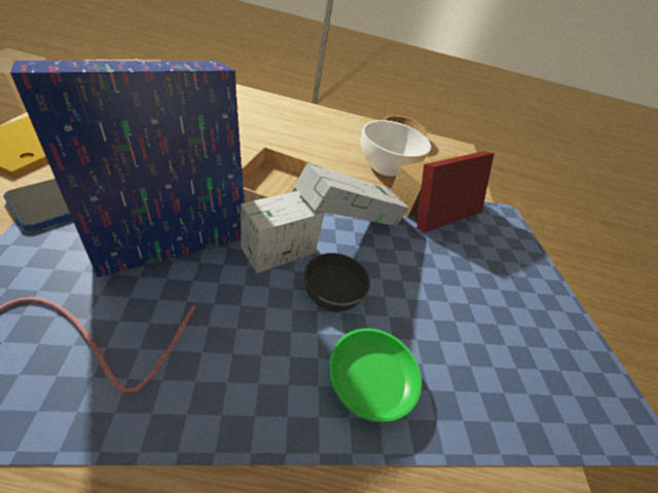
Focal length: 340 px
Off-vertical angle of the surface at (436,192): 22 deg
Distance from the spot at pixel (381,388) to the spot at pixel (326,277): 126 mm
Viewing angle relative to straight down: 46 deg
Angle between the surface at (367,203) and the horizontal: 90 deg
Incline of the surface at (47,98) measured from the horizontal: 79 deg
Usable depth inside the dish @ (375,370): 13 mm
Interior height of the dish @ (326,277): 14 mm
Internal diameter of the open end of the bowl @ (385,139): 105 mm
